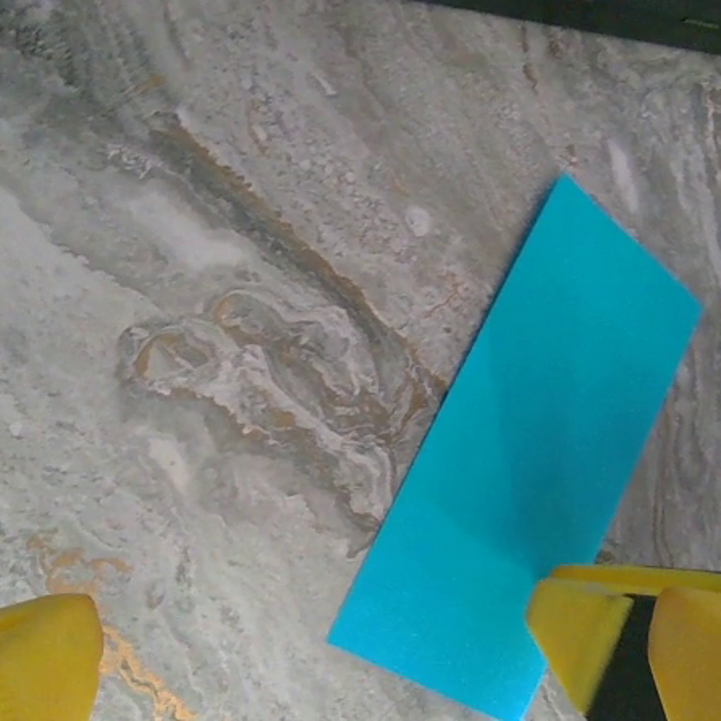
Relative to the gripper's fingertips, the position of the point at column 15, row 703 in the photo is lower.
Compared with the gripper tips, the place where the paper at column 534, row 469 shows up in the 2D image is higher.
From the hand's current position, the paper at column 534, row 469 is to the right.
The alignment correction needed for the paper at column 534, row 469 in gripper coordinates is 6 centimetres right and 6 centimetres down.
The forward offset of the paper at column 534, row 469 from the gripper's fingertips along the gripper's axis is 14 centimetres.
